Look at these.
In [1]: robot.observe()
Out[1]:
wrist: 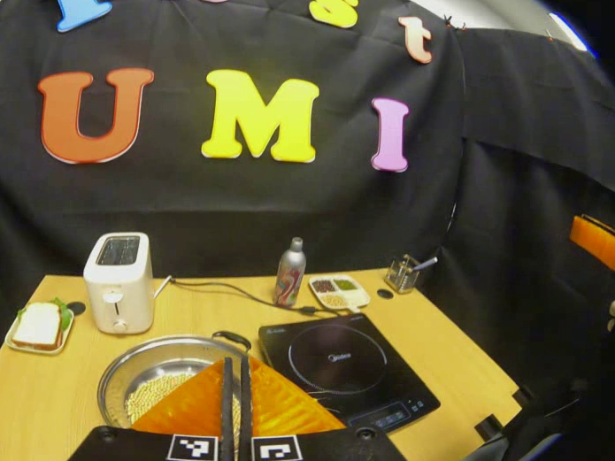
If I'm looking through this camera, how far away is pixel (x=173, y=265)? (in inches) 30.6
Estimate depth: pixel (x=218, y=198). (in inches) 30.3
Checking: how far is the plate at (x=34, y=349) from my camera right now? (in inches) 11.8
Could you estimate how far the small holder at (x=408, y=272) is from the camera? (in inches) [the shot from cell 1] 31.3
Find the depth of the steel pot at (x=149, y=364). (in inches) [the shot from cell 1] 15.0
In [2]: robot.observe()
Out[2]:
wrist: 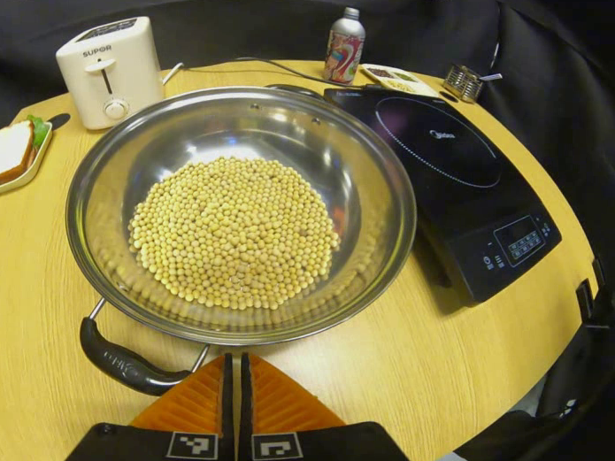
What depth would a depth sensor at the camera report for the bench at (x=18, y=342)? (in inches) 5.1
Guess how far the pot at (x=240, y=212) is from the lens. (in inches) 9.8
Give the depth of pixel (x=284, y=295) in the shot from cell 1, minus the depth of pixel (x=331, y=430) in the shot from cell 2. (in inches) 23.9
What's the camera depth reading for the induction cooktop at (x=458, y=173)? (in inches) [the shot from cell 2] 11.5
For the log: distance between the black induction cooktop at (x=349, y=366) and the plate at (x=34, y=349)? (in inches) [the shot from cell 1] 24.1
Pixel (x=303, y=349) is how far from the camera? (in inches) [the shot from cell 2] 7.9
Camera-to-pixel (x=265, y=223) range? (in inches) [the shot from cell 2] 9.7
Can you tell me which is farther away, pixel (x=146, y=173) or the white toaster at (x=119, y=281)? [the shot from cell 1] pixel (x=146, y=173)
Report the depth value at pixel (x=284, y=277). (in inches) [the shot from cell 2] 8.7
